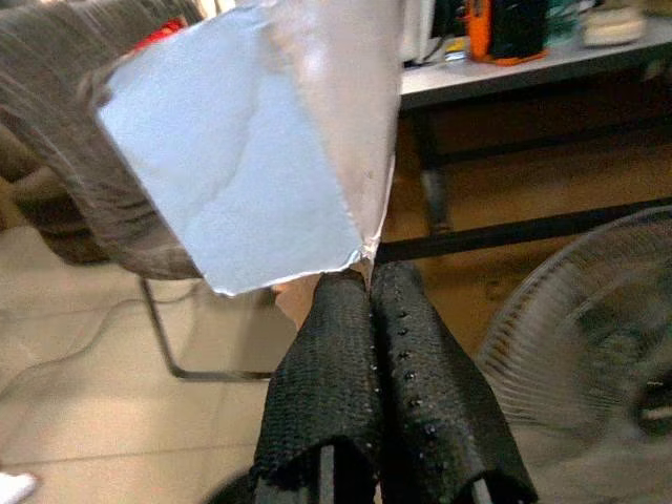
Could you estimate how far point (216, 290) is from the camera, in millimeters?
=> 91 millimeters
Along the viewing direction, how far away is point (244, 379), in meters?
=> 1.099 meters
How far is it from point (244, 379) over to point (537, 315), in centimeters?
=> 80.1 centimeters
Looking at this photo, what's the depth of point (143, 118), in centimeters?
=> 7.3 centimeters
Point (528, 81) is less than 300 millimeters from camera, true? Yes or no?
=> No
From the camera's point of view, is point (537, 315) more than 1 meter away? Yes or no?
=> No
